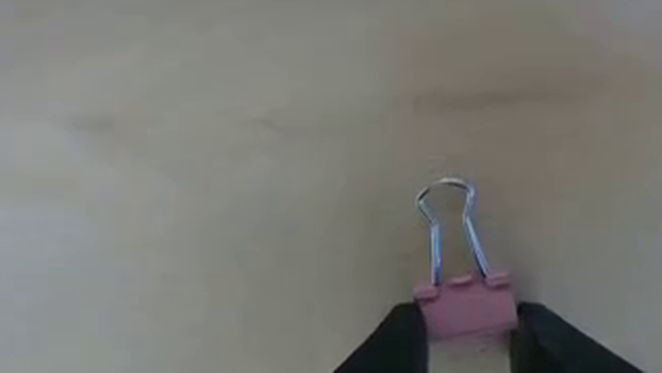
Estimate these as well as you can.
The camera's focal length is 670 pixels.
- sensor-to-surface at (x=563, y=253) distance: 10 cm.
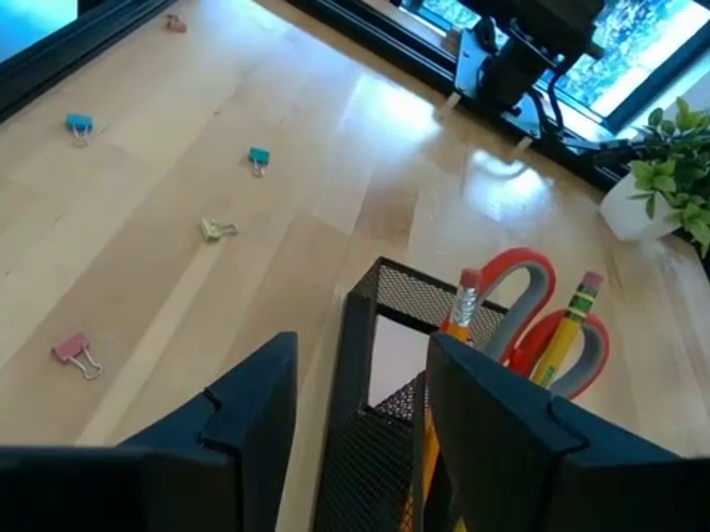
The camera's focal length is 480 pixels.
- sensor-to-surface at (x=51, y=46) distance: 33 cm.
